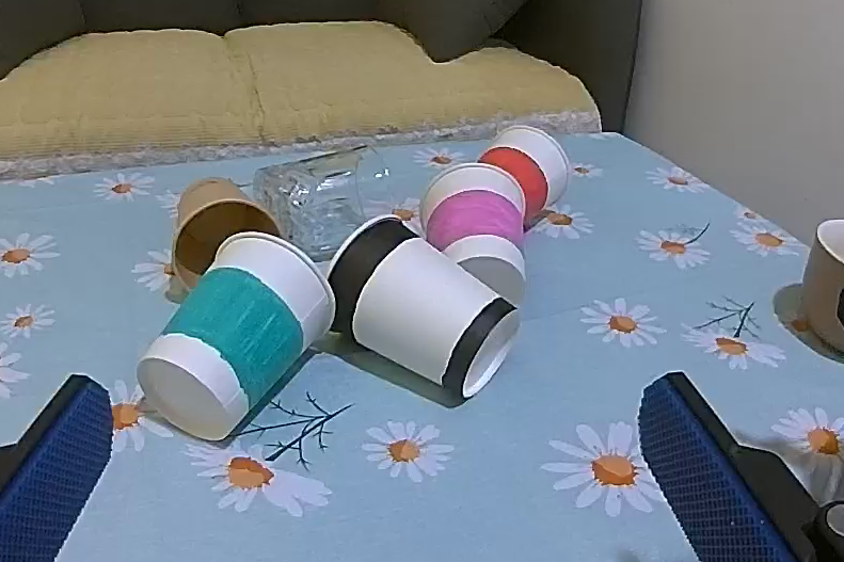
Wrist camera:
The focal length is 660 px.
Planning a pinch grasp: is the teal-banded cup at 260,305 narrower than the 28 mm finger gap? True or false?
false
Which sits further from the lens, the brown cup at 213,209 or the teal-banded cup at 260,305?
That would be the brown cup.
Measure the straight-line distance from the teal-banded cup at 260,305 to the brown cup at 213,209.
Looks like 0.120 m.
